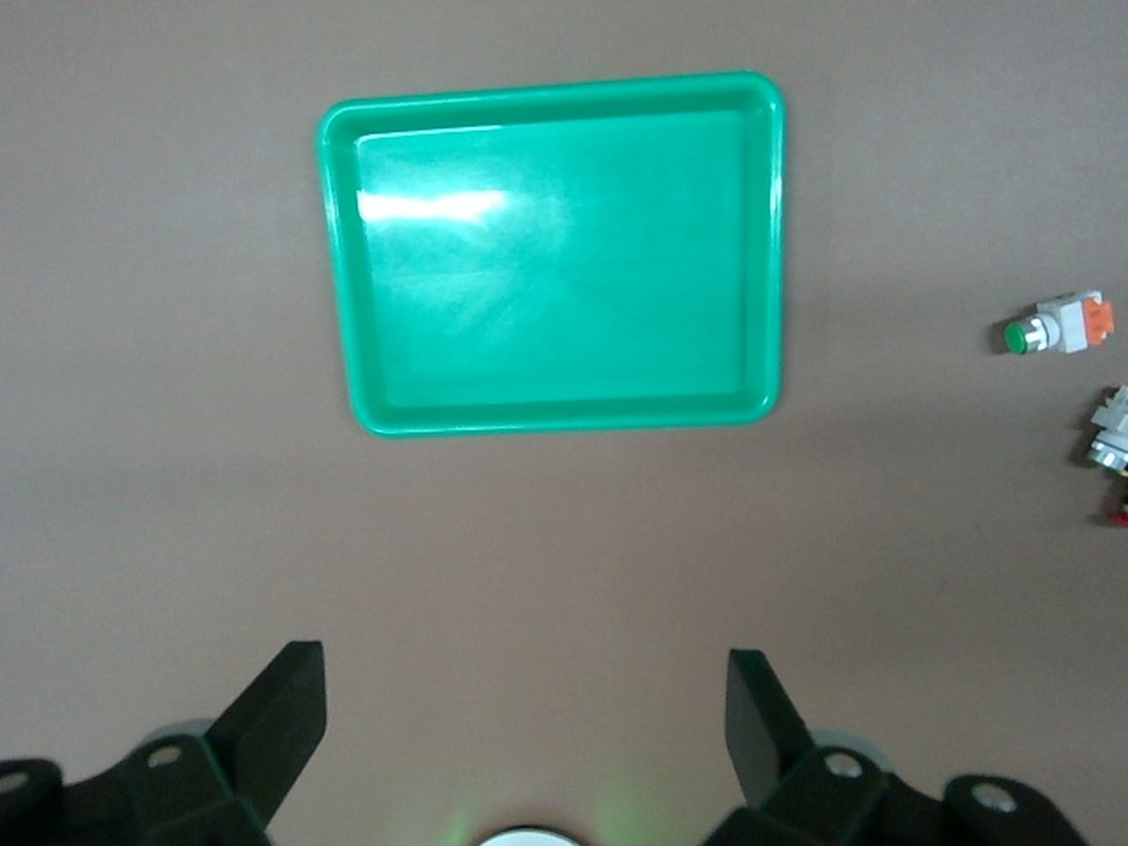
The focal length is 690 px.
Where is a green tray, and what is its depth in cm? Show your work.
Position in the image: (556, 256)
Edge pixels: (333, 275), (783, 245)
Span in the image = √((783 − 333)² + (275 − 245)²) = 451 px
Actual span ≈ 34.1 cm
Distance from the camera = focal length × actual span ÷ span in the image = 690 × 34.1 ÷ 451 = 52.2 cm
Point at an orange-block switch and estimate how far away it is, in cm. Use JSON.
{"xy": [1061, 325], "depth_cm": 50.1}
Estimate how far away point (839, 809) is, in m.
0.095
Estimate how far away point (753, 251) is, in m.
0.514
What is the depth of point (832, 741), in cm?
62.5
